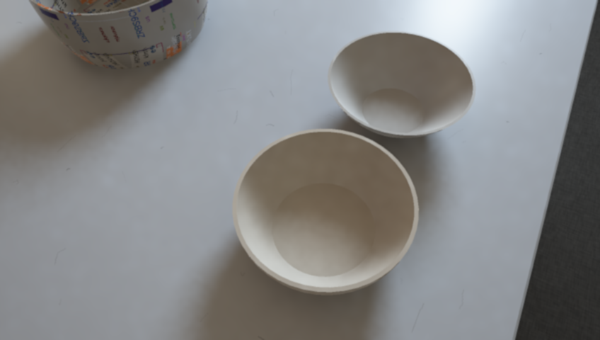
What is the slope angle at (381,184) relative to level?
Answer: 57°
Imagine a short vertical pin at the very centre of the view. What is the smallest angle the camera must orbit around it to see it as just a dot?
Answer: 34°
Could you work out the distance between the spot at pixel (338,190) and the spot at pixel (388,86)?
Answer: 4.5 inches
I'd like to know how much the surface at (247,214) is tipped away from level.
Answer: 63°
